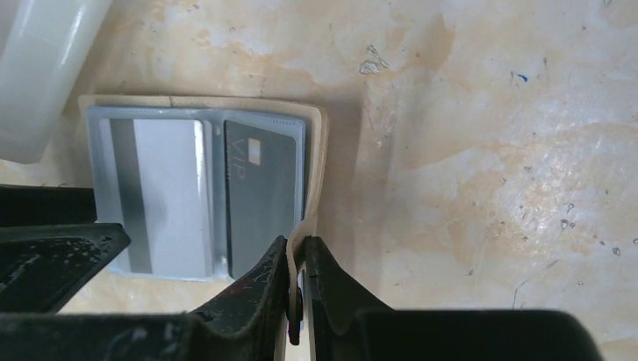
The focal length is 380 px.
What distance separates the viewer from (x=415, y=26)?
0.154 meters

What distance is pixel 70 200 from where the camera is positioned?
0.214 meters

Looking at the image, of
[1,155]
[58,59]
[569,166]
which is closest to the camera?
[569,166]

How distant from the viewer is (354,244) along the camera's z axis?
0.186 m

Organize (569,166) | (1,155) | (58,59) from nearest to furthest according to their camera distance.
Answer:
(569,166)
(58,59)
(1,155)

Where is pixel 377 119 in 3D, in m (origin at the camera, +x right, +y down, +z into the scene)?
(0.026, -0.027, 0.168)

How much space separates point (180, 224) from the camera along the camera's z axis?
0.199 meters

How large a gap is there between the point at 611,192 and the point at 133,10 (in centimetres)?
23.2

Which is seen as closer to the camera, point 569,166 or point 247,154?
point 569,166

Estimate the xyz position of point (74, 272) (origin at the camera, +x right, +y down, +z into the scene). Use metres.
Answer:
(-0.110, 0.041, 0.165)

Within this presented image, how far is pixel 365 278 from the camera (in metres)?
0.189

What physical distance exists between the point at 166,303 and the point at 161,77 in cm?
14.1

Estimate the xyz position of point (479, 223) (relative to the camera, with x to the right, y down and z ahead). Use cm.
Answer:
(6.9, 1.9, 16.4)

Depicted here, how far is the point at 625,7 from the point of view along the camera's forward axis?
0.131 m

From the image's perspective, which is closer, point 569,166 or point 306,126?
point 569,166

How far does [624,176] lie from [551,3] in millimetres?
69

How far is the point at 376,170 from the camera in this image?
174mm

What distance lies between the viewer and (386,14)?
6.14 inches

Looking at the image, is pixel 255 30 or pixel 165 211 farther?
pixel 165 211

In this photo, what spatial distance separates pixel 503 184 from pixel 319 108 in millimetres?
84

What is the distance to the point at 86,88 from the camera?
0.218m

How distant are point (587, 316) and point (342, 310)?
0.456ft

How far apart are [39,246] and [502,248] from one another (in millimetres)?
197
